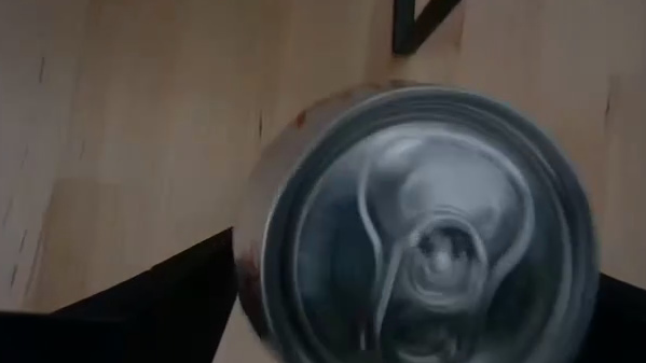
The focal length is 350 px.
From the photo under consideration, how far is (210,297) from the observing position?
83 mm

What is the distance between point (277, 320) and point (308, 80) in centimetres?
13.1

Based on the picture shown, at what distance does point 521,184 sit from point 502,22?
15.7 centimetres

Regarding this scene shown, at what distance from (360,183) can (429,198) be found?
14 mm

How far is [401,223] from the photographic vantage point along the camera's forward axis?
2.68 inches

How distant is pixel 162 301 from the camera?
64 mm

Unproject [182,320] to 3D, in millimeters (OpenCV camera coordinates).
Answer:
(-28, 28, 71)

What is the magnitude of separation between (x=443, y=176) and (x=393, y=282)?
0.024 meters

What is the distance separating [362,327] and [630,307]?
47 mm

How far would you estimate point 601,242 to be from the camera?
0.189 m

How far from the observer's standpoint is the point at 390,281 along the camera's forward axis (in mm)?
67

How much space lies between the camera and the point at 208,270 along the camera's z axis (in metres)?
0.081

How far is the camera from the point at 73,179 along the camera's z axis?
0.519ft

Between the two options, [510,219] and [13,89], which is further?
[13,89]

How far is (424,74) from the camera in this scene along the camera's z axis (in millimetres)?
180

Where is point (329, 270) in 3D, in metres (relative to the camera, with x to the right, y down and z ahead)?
(0.001, 0.017, 0.068)

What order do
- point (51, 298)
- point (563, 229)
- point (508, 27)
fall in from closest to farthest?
point (563, 229) → point (51, 298) → point (508, 27)

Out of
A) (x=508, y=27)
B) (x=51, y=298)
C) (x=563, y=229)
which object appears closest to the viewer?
(x=563, y=229)

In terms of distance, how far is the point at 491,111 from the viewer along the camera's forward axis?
0.070 metres

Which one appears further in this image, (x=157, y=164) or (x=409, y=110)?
(x=157, y=164)

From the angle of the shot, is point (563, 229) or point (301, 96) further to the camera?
point (301, 96)

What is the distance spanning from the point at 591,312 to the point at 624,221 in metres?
0.176

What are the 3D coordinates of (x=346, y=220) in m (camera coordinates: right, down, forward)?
(0.005, 0.008, 0.069)
